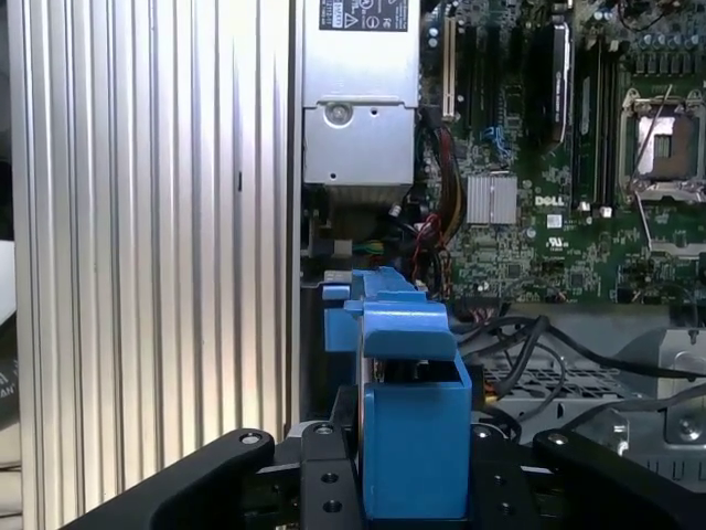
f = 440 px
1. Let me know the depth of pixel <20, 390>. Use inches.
~16.2 in
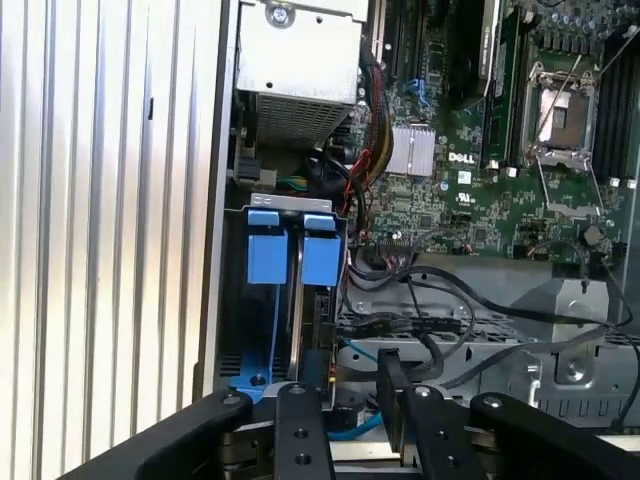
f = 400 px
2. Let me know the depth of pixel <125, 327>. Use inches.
~13.6 in
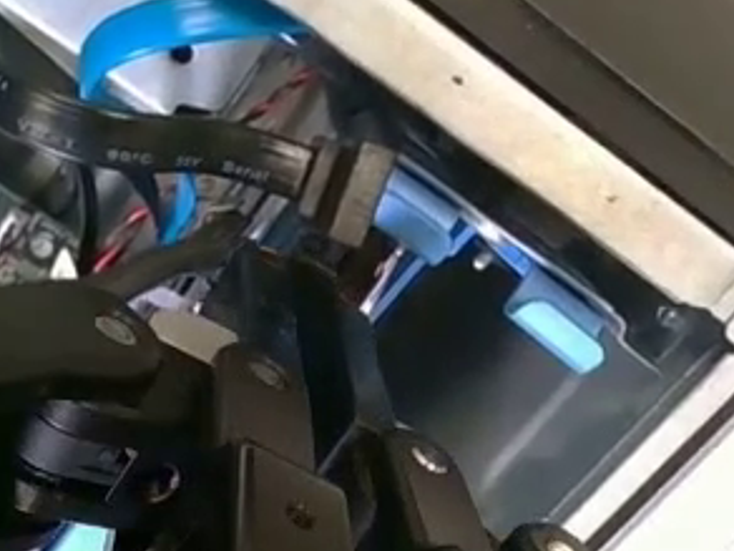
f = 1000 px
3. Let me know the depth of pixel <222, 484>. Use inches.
~3.7 in
